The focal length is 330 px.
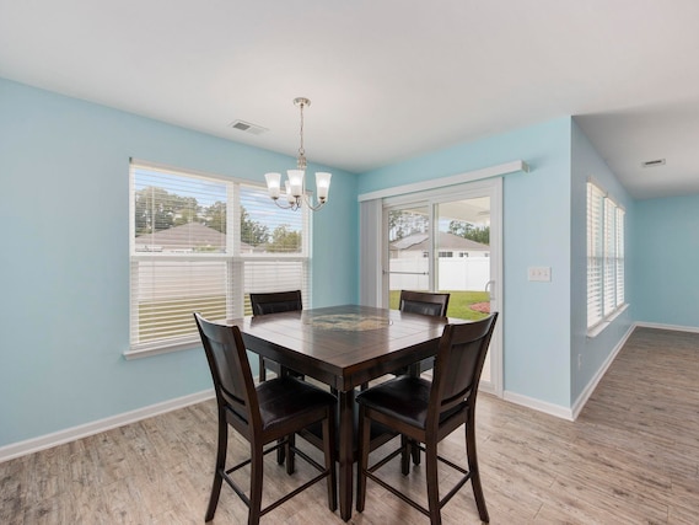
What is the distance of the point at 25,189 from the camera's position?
227 cm

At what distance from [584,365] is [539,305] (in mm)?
765

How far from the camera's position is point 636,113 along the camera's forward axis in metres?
2.67

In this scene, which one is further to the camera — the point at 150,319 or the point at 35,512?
the point at 150,319

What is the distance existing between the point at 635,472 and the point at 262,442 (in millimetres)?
2236

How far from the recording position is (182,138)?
9.77 feet

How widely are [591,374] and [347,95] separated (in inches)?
137

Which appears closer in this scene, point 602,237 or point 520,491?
point 520,491

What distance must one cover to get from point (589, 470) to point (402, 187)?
9.65 ft

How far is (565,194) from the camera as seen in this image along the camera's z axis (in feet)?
9.00

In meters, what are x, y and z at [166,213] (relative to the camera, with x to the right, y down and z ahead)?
(-1.60, -0.43, 2.94)

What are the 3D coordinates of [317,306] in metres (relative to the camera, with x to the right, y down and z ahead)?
(-0.39, 0.53, 4.04)

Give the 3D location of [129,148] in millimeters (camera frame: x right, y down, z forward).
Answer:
(-1761, -916, 2690)

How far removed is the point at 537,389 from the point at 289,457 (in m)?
2.19

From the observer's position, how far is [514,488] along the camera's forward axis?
6.15 ft

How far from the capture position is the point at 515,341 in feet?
10.0

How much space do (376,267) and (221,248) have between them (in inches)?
74.0

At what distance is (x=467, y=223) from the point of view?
3.48 metres

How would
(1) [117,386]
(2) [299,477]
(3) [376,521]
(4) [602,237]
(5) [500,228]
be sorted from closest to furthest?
(3) [376,521] → (2) [299,477] → (1) [117,386] → (5) [500,228] → (4) [602,237]

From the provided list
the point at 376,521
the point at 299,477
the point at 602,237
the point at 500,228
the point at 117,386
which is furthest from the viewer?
the point at 602,237

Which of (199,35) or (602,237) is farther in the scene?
(602,237)

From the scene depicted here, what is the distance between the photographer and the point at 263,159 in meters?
3.53

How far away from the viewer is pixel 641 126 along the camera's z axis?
9.55ft
